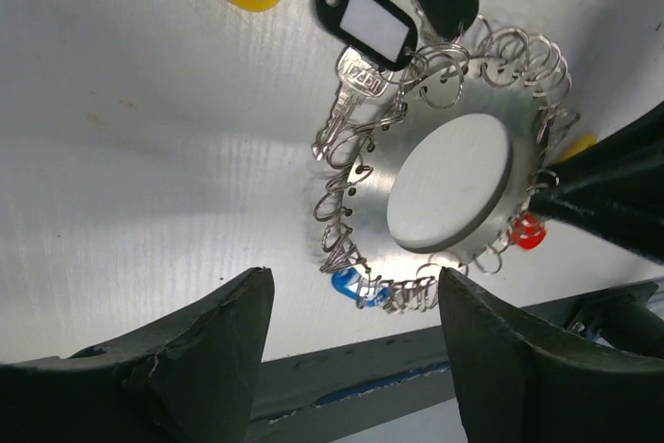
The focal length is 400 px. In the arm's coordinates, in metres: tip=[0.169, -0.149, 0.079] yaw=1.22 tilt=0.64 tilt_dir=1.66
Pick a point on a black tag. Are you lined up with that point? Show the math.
Black tag: pixel (370, 23)
Where the gripper would land if lowered straight down: (282, 202)
Gap right in the image ≈ 0.046 m
Gap up in the image ≈ 0.073 m
Image right, in the arm's axes = (cos(yaw), sin(yaw)) = (cos(1.22), sin(1.22)) = (0.344, 0.939)
Image up, in the arm's axes = (-sin(yaw), cos(yaw)) = (-0.939, 0.344)
Move = gap right × image right + gap up × image up = 0.046 × (0.344, 0.939) + 0.073 × (-0.939, 0.344) = (-0.053, 0.068) m
Target = tip + move = (0.169, -0.149) + (-0.053, 0.068) = (0.116, -0.081) m
Length of the move = √((-0.053)² + 0.068²) = 0.086 m
Lined up (within 0.02 m)? 0.086 ≥ 0.02, so no
